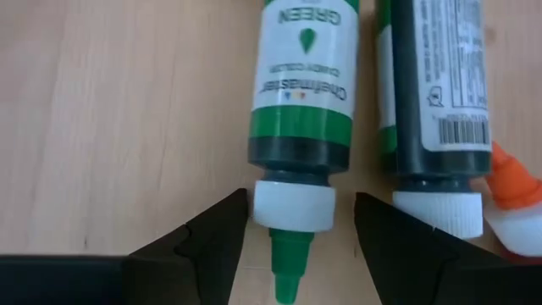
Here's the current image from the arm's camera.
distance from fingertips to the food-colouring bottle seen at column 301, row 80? 50 mm.
